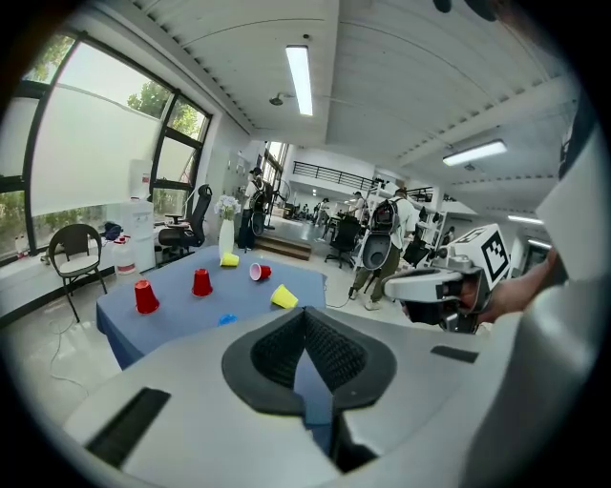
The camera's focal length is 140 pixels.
<question>In this photo, does the cups at pixel [201, 283] lie less than 0.99 m from the point the shot was taken from?</question>
<answer>Yes.</answer>
<question>Say which is more distant from the camera: the surface at [319, 132] or the surface at [190, 128].</question>
<answer>The surface at [319, 132].</answer>
<question>Please tell me whether the surface at [189, 201] or the surface at [240, 140] is farther from the camera.</question>
<answer>The surface at [240, 140].</answer>
<question>Tell which is farther away: the surface at [268, 230] or the surface at [215, 294].</question>
<answer>The surface at [268, 230].</answer>
<question>What distance is the surface at [214, 238] from the camera at? Roughly is fine.</question>
<answer>2.5 m.</answer>
<question>Now find how far the cups at pixel [201, 283] is from the surface at [189, 201]. Roughly is fine.</question>
<answer>2.8 m.</answer>
